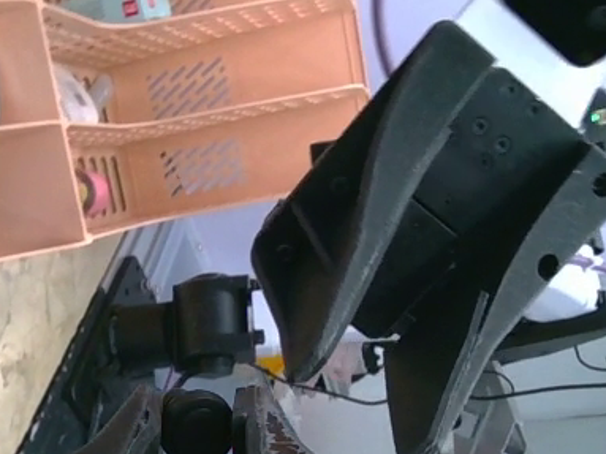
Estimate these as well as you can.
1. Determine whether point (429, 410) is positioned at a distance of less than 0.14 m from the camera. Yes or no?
no
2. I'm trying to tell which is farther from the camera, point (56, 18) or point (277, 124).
point (277, 124)
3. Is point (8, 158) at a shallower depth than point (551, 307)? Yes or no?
yes
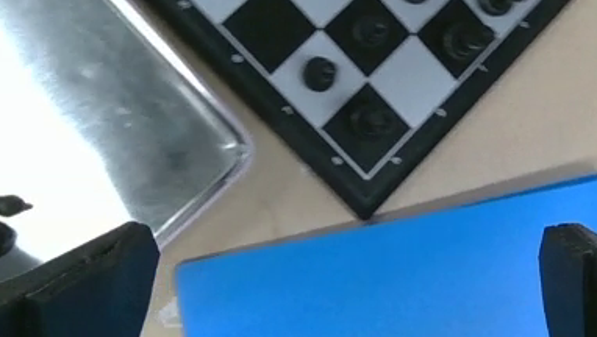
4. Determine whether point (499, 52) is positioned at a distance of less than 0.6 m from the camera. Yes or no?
yes
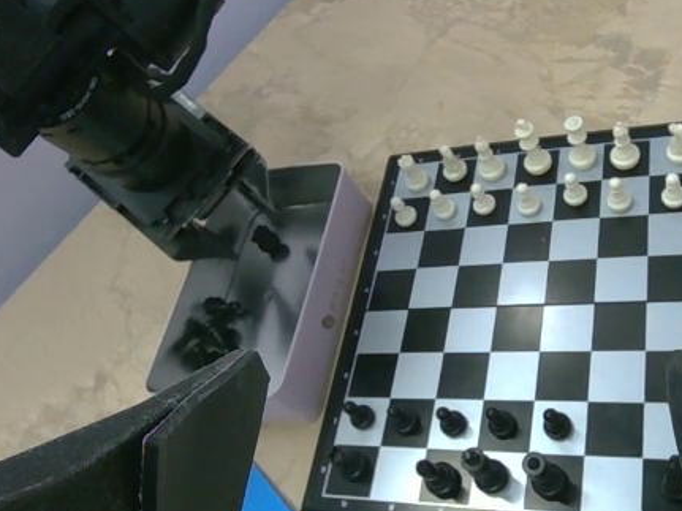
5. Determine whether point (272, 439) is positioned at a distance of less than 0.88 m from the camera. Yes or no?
yes
